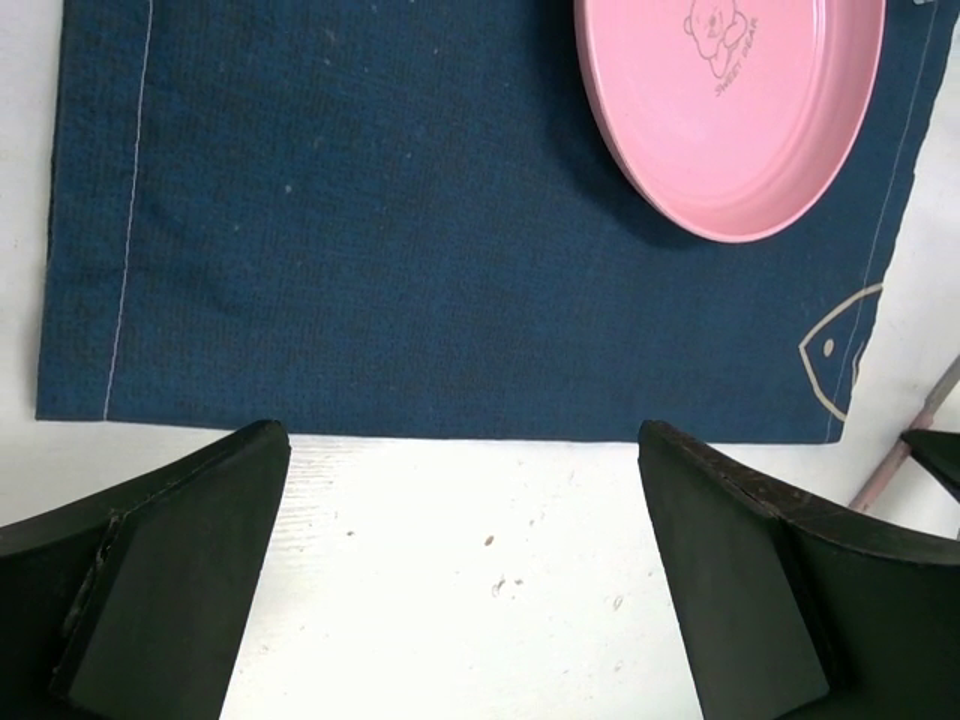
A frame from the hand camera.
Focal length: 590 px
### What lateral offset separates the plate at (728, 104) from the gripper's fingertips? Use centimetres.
I'd say 12.8 cm right.

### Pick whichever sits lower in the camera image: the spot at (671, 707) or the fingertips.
The spot at (671, 707) is lower in the camera image.

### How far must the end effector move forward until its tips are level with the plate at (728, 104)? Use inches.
Close to 7.9 in.

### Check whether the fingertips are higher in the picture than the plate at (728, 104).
No.

